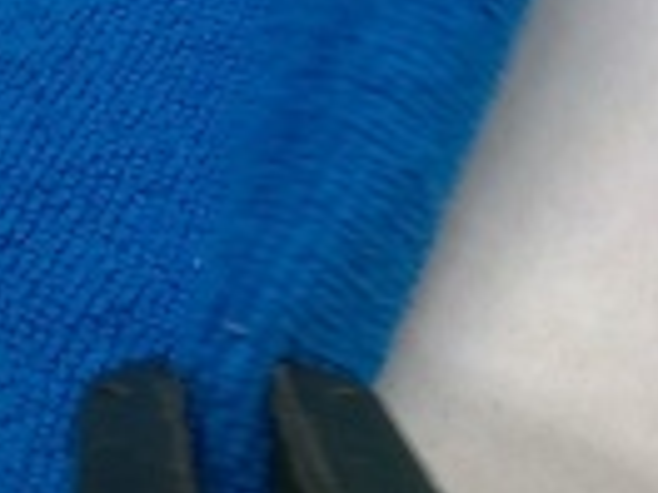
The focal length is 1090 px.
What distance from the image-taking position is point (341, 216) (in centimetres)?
11.4

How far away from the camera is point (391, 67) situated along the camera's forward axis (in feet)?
0.414

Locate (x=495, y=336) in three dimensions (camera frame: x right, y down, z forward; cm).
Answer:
(1.6, 0.9, 11.5)

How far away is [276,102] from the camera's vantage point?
133 mm

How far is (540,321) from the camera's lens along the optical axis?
0.404ft

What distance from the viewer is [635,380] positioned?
0.385ft

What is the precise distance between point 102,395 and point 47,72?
6.2 cm

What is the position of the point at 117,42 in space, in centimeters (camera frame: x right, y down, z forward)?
(-2.8, -2.7, 14.5)

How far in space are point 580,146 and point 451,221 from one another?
0.082 ft

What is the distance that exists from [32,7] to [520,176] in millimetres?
74

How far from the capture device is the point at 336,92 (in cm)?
12.7

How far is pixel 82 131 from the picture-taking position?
13.8 cm

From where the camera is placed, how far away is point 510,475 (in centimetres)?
11.2

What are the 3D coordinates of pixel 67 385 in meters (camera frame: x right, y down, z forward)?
(-0.029, 0.015, 0.117)

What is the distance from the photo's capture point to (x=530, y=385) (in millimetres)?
119
